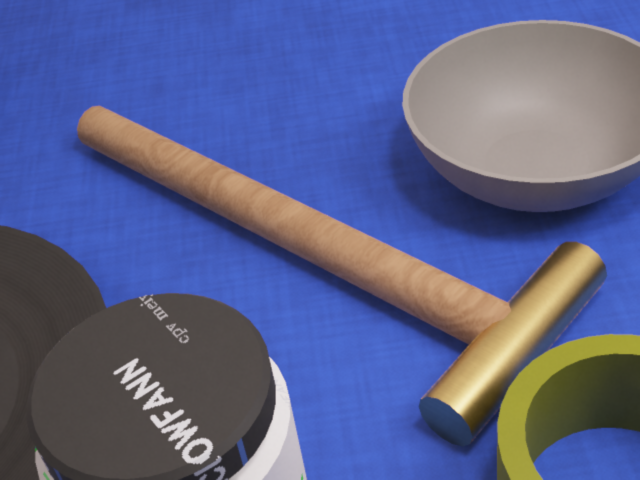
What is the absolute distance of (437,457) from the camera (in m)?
0.420

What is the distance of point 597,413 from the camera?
41.4cm

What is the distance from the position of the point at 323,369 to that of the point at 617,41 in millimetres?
244

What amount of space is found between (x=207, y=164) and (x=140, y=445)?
11.28 inches

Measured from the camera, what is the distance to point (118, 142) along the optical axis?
568mm

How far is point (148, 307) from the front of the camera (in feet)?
1.002

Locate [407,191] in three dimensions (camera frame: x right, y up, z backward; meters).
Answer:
(0.047, 0.026, -0.543)

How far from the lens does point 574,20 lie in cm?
64.5

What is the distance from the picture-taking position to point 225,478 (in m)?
0.272

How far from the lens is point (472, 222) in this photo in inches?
20.48

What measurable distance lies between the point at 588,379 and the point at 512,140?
195 millimetres

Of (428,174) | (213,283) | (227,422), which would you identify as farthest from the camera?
(428,174)

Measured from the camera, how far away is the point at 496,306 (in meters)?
0.443

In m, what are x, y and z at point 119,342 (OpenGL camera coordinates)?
(-0.059, -0.030, -0.296)

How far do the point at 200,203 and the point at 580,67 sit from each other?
0.733 feet

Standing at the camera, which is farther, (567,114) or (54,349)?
(567,114)
